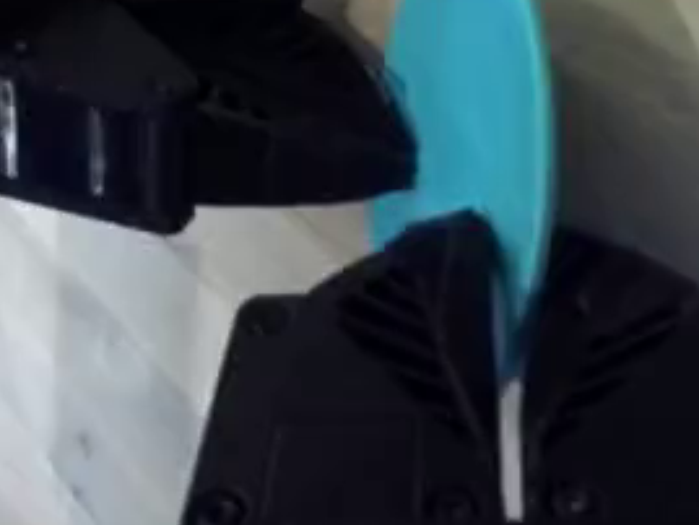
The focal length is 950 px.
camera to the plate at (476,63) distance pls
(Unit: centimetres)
19.8 centimetres
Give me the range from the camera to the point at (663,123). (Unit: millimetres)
207 millimetres
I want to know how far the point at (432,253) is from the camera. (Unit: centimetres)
17.4 centimetres
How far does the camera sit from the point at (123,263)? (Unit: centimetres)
39.1 centimetres
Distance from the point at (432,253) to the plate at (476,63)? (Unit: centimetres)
4.8 centimetres
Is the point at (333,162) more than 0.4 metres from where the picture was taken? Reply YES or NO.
NO
